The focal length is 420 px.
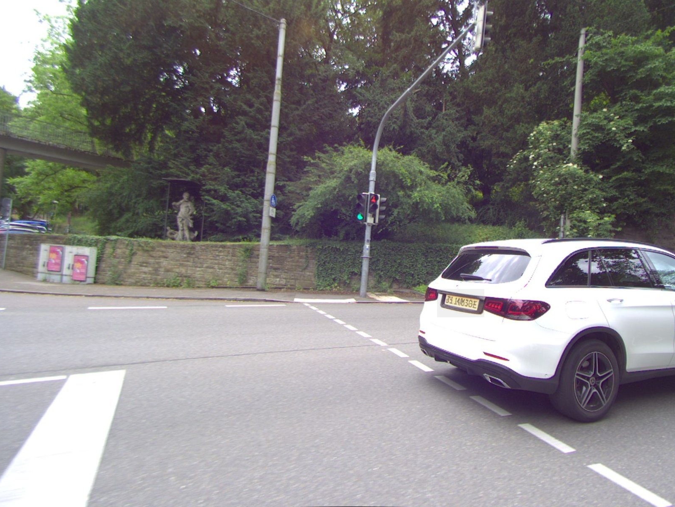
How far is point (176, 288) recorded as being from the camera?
42.0 feet

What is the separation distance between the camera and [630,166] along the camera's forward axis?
15.2 meters

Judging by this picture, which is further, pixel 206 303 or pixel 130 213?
pixel 130 213

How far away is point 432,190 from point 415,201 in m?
0.75

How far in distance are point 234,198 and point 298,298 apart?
7298 mm

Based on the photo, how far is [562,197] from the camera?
15423 millimetres

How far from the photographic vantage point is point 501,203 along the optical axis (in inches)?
815

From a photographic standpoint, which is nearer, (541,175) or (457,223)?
(541,175)

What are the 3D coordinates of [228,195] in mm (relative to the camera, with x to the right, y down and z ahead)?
(-4656, -2368, 18032)

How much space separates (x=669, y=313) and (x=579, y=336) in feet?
4.42

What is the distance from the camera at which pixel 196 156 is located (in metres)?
21.6

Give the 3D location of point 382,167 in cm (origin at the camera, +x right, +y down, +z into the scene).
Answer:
(163, -299, 1497)

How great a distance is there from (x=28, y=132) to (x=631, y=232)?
38.4 metres

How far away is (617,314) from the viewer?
3791 mm

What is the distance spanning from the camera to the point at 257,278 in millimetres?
13895

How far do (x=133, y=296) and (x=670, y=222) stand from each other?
19.1 metres

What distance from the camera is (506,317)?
332 centimetres

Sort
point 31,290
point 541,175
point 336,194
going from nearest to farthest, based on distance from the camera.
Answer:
point 31,290
point 336,194
point 541,175

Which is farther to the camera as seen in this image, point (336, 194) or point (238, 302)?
point (336, 194)

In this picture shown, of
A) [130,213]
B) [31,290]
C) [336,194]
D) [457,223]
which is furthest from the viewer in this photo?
[130,213]

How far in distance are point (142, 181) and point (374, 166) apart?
13277mm

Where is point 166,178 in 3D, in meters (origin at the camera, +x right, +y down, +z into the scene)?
(-8.00, -3.37, 19.91)

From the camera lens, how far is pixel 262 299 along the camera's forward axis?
11369 mm
